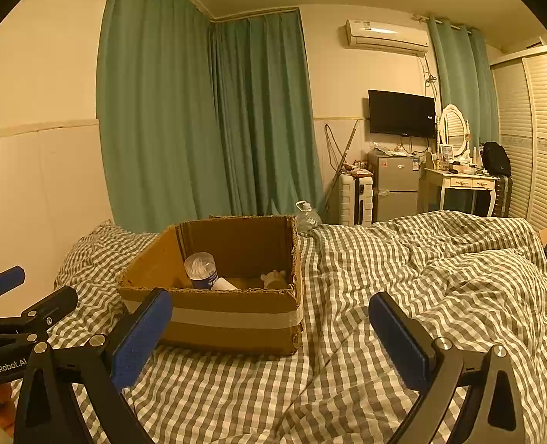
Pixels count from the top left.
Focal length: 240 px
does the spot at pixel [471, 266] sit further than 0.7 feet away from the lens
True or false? True
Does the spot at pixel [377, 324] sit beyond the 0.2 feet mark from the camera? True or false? True
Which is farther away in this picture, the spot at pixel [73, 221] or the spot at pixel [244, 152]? Looks like the spot at pixel [244, 152].
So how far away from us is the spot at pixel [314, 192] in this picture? It's about 8 feet away.
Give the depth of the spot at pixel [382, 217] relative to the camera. Close to 6 feet.
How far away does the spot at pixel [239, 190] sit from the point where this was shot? Depth: 8 feet.
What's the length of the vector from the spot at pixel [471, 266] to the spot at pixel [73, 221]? It comes to 4 feet.
